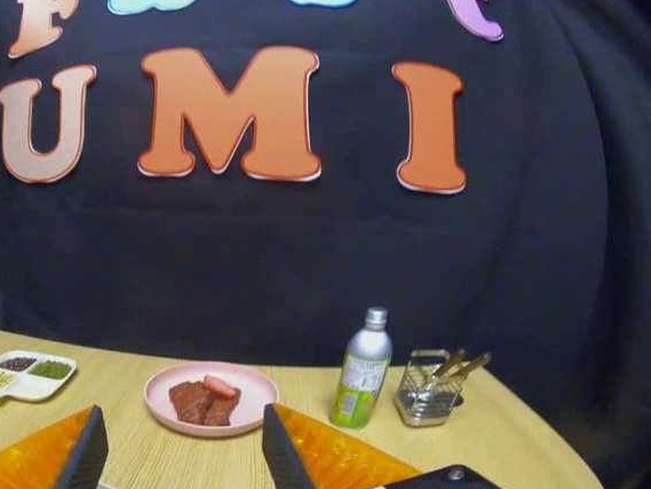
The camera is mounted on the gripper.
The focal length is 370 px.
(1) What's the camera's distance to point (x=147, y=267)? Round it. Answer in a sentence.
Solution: I'd say 71cm.
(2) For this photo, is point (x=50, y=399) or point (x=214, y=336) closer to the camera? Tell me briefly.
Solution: Point (x=50, y=399), by the look of it.
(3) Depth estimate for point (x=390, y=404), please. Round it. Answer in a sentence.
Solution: That's 53cm.
